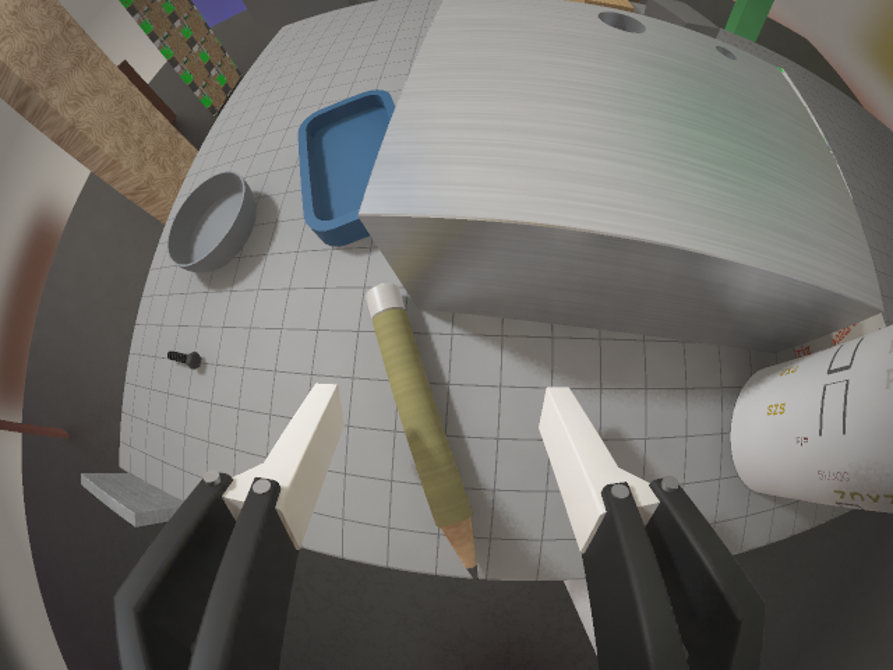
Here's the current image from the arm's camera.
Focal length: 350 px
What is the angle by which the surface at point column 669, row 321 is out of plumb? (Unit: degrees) 0°
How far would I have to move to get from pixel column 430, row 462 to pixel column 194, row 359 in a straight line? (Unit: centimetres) 15 cm
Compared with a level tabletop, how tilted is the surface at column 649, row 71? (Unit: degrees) 0°
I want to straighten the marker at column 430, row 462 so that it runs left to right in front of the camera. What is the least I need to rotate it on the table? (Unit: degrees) 72°
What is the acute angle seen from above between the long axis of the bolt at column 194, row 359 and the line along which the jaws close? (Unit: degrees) 7°
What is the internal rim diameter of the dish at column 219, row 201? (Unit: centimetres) 7 cm
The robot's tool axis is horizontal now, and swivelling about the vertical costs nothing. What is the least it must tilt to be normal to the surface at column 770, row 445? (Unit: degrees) 0°
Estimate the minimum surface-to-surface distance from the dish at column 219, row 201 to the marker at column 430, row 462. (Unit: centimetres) 10 cm
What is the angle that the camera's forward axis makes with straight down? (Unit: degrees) 16°
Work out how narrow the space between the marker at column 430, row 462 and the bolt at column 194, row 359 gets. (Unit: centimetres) 12 cm
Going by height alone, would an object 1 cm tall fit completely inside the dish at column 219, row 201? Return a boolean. true
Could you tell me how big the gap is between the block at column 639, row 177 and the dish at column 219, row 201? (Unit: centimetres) 11 cm
